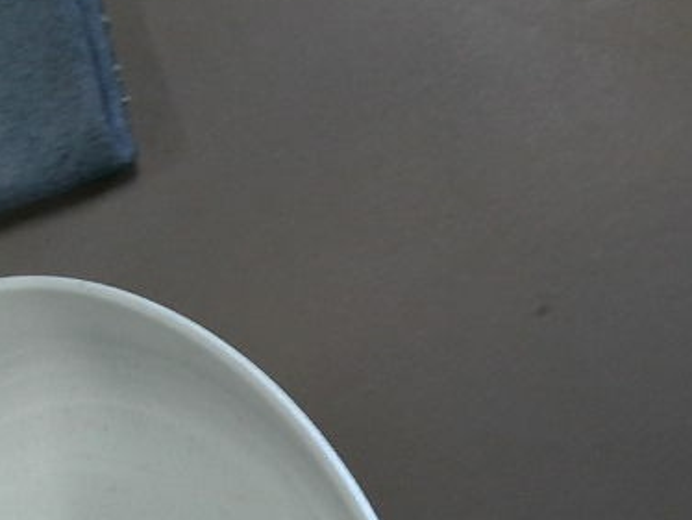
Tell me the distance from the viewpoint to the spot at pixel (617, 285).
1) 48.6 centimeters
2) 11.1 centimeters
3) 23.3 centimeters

3)

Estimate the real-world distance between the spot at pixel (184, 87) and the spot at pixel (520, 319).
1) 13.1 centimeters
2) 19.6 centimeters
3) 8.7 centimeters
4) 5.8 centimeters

1)

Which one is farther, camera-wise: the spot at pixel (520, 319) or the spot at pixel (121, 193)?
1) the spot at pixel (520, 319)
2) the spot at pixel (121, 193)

2)

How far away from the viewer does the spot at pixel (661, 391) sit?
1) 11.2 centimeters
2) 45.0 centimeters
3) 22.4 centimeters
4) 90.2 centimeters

3)

